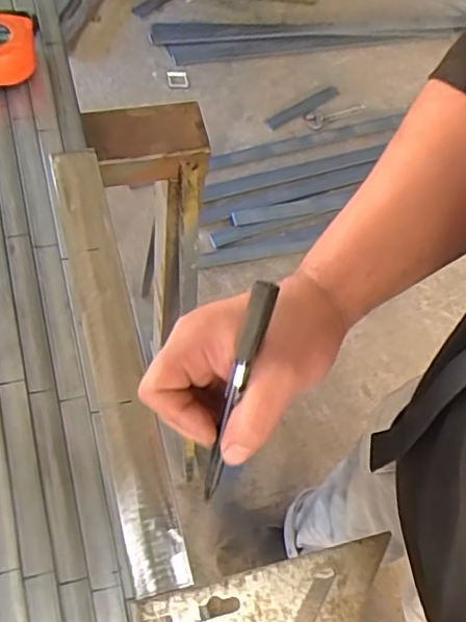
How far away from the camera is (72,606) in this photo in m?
0.377

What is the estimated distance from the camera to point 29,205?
0.502 metres

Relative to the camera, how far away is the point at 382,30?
186.5 centimetres

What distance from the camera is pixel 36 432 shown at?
421 mm

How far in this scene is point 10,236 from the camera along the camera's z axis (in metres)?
0.483

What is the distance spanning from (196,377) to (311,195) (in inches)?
50.08

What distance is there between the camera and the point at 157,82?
166.8cm

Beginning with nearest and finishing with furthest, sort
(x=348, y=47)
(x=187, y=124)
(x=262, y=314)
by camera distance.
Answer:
(x=262, y=314)
(x=187, y=124)
(x=348, y=47)

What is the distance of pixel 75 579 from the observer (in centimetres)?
38.3

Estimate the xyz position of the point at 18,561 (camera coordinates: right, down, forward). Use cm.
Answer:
(-14.0, 16.3, 38.4)

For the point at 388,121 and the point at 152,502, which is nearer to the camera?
the point at 152,502

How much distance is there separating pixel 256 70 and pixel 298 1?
0.999ft

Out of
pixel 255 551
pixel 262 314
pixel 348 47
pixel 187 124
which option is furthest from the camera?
pixel 348 47

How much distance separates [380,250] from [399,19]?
1788mm

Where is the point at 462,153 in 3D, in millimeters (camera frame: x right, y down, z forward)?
(135, -92, 363)

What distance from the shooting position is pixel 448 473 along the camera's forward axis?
1.113ft

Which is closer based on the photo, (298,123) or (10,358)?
(10,358)

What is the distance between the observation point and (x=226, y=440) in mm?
344

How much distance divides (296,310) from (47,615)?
0.818 feet

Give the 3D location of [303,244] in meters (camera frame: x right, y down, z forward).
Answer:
(0.174, -0.163, 1.513)

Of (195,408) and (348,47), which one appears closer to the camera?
(195,408)

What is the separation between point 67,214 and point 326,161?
123.1cm

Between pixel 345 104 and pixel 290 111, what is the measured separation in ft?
0.533
